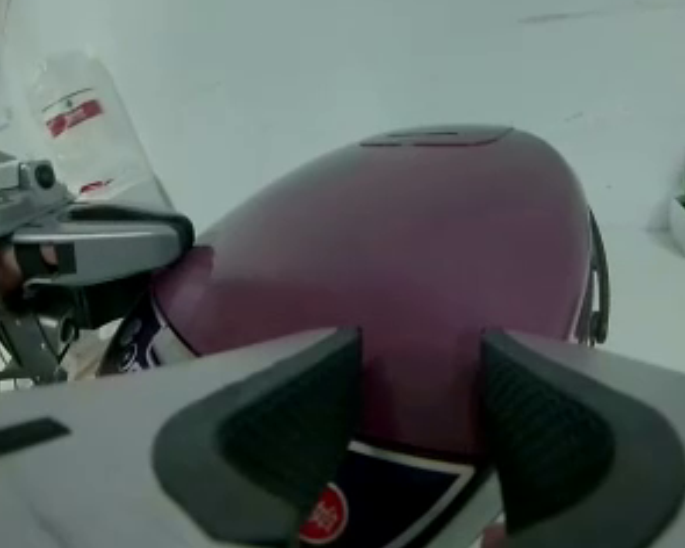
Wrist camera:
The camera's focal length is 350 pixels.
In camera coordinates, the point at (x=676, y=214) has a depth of 33.0 centimeters.
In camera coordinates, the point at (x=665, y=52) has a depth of 23.3 centimeters.
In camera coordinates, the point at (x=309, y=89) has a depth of 56.3 centimeters.
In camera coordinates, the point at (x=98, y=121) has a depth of 104.3 centimeters.
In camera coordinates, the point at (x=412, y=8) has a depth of 37.0 centimeters.
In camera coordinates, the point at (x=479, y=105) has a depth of 41.1 centimeters.
